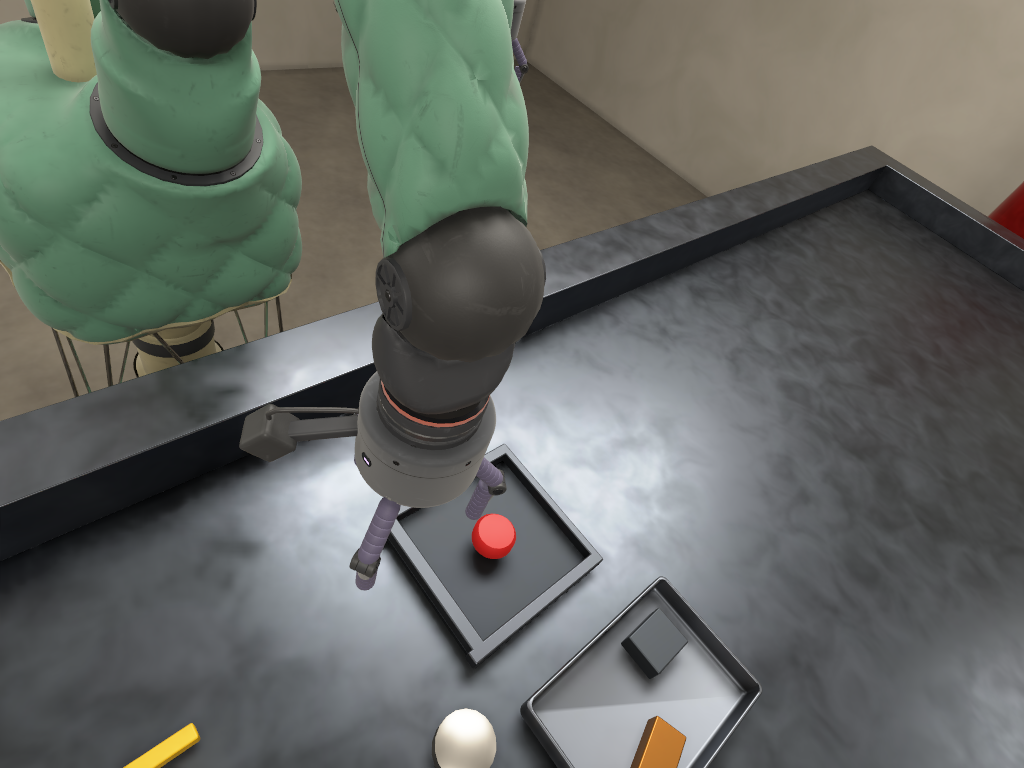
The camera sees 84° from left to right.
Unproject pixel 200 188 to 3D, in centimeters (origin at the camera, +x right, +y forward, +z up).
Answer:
(-33.8, 61.8, 21.2)

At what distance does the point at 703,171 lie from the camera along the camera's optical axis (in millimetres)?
3315

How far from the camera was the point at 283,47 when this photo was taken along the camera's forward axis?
9.549 feet

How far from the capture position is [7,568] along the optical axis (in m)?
0.515

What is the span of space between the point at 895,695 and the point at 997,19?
2761 millimetres

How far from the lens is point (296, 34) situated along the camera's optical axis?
290.7 centimetres

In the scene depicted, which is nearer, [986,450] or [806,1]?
[986,450]

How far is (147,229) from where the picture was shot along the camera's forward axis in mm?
634

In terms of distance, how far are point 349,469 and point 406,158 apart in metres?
0.505

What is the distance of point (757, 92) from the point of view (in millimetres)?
2947

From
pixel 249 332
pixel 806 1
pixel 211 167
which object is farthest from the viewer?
pixel 806 1

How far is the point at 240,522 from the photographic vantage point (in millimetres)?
596

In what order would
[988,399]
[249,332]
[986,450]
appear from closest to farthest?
1. [986,450]
2. [988,399]
3. [249,332]

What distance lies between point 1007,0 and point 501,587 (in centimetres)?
298.1

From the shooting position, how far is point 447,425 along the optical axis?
0.308 meters

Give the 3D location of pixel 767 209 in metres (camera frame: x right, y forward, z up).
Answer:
(0.557, 1.242, 0.380)

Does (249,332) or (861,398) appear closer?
(861,398)

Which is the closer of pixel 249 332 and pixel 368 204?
pixel 249 332

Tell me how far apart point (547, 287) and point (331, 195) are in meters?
1.865

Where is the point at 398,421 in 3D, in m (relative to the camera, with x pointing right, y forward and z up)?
(-0.062, 0.312, -0.021)

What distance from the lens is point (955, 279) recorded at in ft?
4.798

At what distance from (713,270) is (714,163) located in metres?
2.429

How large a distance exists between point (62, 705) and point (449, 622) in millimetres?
323
